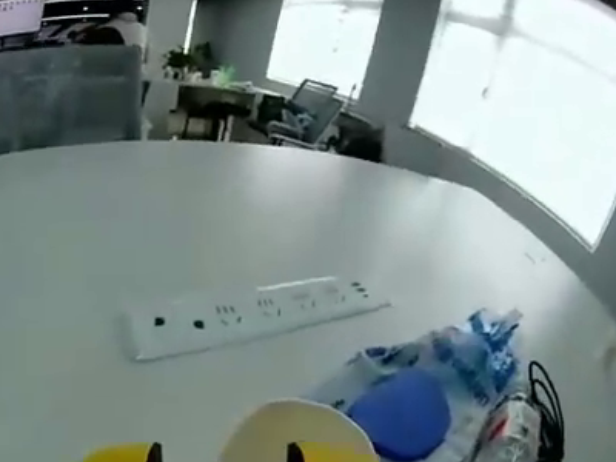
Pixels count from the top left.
Estimate the real-world distance between point <165, 199> and point <199, 435>. Measure in cm. Roughly is fine.
Answer: 34 cm
What's the camera's distance to the white power strip at <256, 314> (cm)? Roughly is fine. Not visible? Then just say 'missing'.
Answer: 29 cm
Can you see a grey chair?
Answer: yep
How far is it from point <382, 79> over to point <3, 177> (cm)? Roughly is fine.
Answer: 301 cm
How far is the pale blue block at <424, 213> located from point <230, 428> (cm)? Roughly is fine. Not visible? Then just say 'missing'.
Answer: missing
